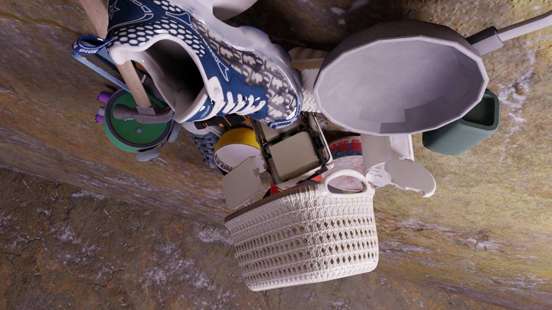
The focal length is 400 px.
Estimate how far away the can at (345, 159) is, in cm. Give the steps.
Endpoints: (345, 137), (345, 191)
Actual size ≈ 10.3 cm
Apparent size = 191 − 137 = 54 px
Distance = focal length × actual size ÷ apparent size = 400 × 10.3 ÷ 54 = 76.3 cm
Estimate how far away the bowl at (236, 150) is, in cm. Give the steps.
Endpoints: (213, 150), (260, 150)
Actual size ≈ 9.7 cm
Apparent size = 260 − 213 = 47 px
Distance = focal length × actual size ÷ apparent size = 400 × 9.7 ÷ 47 = 82.6 cm
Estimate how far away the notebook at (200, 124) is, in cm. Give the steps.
Endpoints: (132, 63), (248, 119)
Actual size ≈ 22.1 cm
Apparent size = √((248 − 132)² + (119 − 63)²) = 129 px
Distance = focal length × actual size ÷ apparent size = 400 × 22.1 ÷ 129 = 68.5 cm
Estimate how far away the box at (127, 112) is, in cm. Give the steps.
Endpoints: (86, 34), (151, 124)
Actual size ≈ 19.0 cm
Apparent size = √((151 − 86)² + (124 − 34)²) = 111 px
Distance = focal length × actual size ÷ apparent size = 400 × 19.0 ÷ 111 = 68.5 cm
